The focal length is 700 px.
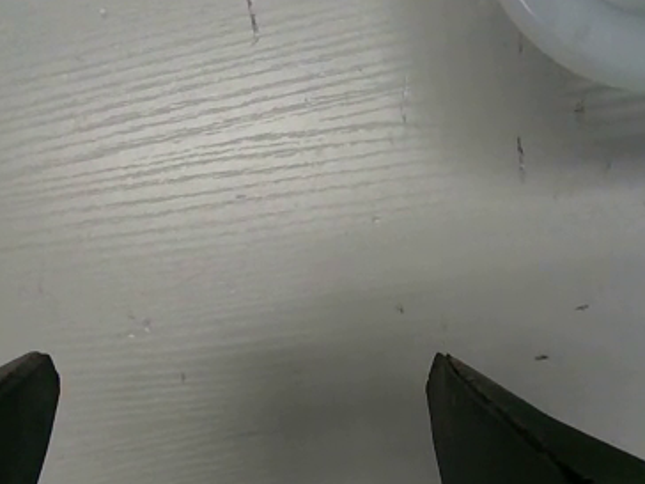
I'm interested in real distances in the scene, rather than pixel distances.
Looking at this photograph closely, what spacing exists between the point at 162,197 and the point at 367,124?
0.248 ft

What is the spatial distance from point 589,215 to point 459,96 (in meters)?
0.06

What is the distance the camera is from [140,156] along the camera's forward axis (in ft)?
0.80

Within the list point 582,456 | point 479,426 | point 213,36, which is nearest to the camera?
point 582,456

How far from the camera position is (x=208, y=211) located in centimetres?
24.4

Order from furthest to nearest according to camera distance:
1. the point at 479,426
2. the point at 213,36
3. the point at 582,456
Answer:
the point at 213,36, the point at 479,426, the point at 582,456

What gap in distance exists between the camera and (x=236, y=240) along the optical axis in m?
0.24

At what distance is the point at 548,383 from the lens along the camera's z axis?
0.802ft

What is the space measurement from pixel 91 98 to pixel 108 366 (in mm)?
96

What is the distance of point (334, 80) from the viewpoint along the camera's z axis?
0.24m

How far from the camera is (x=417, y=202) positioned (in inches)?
9.57

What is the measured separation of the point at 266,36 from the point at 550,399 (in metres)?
0.16

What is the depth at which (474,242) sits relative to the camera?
0.798 ft

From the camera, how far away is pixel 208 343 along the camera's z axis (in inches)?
9.64

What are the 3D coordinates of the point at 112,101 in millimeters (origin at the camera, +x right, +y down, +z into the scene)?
(-74, -49, 243)

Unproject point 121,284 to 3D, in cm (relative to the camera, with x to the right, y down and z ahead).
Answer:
(-7.2, 1.5, 24.5)

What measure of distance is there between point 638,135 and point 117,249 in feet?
0.60

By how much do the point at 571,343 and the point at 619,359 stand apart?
1.7cm

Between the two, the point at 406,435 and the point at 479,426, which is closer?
the point at 479,426

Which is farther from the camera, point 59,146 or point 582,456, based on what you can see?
point 59,146

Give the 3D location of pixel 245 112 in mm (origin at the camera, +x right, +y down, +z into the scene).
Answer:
(-27, -44, 243)

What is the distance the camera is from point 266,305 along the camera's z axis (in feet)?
0.80

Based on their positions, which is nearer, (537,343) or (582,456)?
(582,456)
